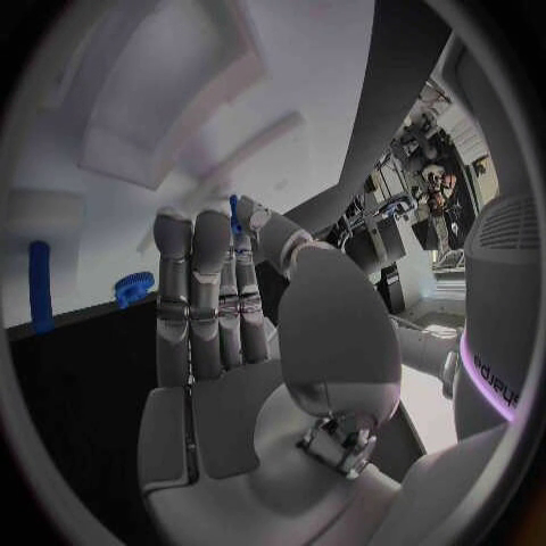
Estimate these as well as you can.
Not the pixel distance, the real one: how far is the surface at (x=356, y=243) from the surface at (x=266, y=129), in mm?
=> About 1322 mm, straight-line.
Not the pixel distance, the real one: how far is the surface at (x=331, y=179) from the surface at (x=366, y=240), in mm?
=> About 1185 mm, straight-line.
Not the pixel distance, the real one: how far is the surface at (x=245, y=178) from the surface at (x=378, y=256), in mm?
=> About 1316 mm, straight-line.
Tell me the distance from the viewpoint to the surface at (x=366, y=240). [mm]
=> Its depth is about 1124 mm.
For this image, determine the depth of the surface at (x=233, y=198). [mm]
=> It's roughly 123 mm from the lens.
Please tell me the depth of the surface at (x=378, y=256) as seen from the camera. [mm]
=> 1066 mm or so.
